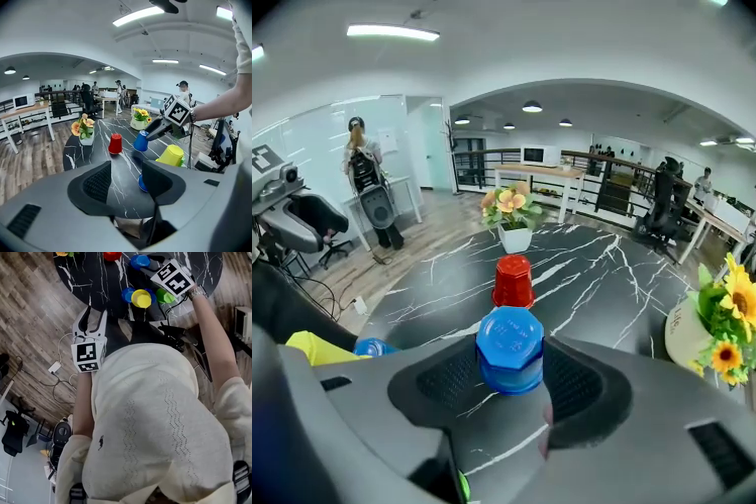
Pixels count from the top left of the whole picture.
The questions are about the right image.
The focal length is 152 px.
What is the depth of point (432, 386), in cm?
6.2
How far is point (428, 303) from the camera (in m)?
0.262
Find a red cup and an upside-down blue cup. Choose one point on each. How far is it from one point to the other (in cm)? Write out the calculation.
Red cup: pixel (514, 282), depth: about 21.8 cm
Upside-down blue cup: pixel (509, 348), depth: about 10.4 cm
Offset in the image plane: about 3.6 cm
Depth offset = 21.8 - 10.4 = 11.4 cm
Straight-line distance = sqrt(offset in the image plane^2 + depth offset^2) = sqrt(3.6^2 + 11.4^2) = 12.0 cm
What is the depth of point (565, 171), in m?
1.578
